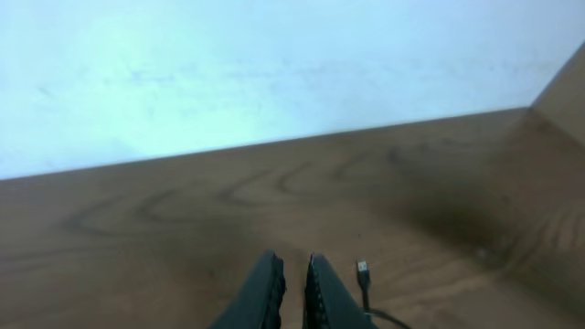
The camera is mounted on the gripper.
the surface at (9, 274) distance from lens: 0.326m
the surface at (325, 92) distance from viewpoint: 0.518m
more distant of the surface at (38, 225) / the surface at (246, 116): the surface at (246, 116)
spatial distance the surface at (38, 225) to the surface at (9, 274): 0.063m
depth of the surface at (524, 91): 0.774m
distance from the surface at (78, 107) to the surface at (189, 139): 0.151m
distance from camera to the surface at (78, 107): 0.376m
